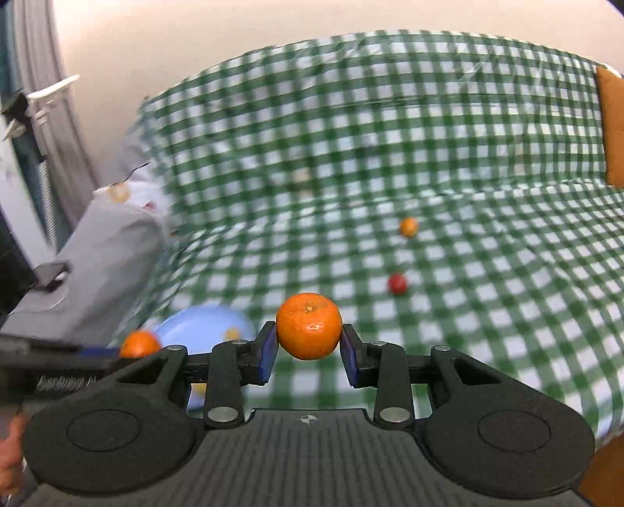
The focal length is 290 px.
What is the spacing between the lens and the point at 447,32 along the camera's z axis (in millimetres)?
522

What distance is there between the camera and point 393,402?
0.205 ft

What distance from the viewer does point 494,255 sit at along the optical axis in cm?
46.9

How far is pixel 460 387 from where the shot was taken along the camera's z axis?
0.209 ft

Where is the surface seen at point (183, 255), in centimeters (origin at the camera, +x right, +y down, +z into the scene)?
(-30.9, -1.5, 67.6)

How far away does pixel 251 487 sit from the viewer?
3.7 cm

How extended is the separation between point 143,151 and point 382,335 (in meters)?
0.741

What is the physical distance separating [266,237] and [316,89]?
1.243ft

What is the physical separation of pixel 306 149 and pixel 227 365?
678 millimetres

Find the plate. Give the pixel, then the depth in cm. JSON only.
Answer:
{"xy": [203, 326], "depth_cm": 46.7}

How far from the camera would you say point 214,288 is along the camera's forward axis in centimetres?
55.2

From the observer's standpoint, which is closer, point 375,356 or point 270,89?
point 375,356

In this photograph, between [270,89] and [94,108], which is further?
[94,108]

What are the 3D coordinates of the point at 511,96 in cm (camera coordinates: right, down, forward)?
(54.4, -44.5, 55.2)

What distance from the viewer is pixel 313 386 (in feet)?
1.164

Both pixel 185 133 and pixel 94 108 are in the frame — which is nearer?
pixel 185 133

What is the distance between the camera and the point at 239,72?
2.019 feet

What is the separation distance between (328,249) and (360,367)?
0.497 meters
